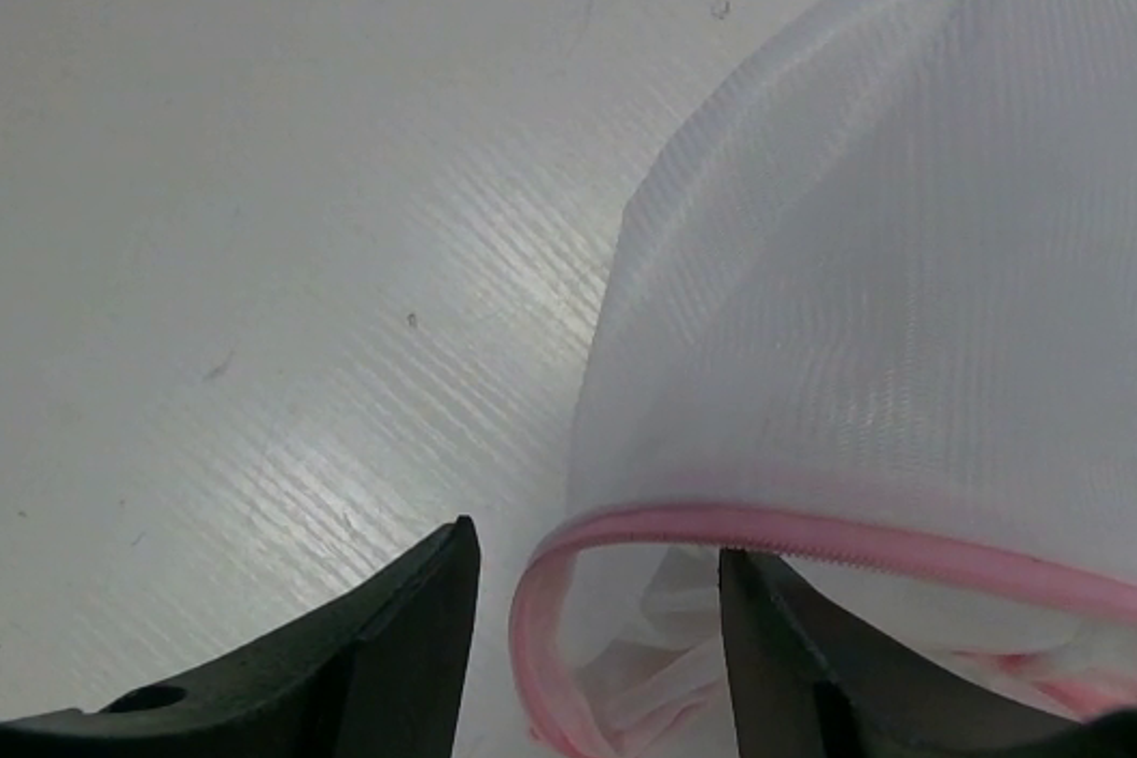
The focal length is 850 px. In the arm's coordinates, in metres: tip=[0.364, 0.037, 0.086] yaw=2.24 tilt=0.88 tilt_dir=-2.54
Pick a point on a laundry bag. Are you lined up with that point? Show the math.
Laundry bag: pixel (961, 330)
Spot straight below the gripper: (586, 509)
Gap right in the image ≈ 0.098 m
Gap up in the image ≈ 0.048 m
Image right, in the arm's axes = (cos(yaw), sin(yaw)) = (cos(2.24), sin(2.24)) = (-0.620, 0.784)
Image up, in the arm's axes = (-sin(yaw), cos(yaw)) = (-0.784, -0.620)
Move = gap right * image right + gap up * image up = 0.098 * (-0.620, 0.784) + 0.048 * (-0.784, -0.620) = (-0.098, 0.047) m
Goal = tip + move = (0.364, 0.037) + (-0.098, 0.047) = (0.266, 0.084) m
Distance to move = sqrt((-0.098)^2 + 0.047^2) = 0.109 m
Lined up (within 0.02 m)? 0.109 >= 0.02, so no
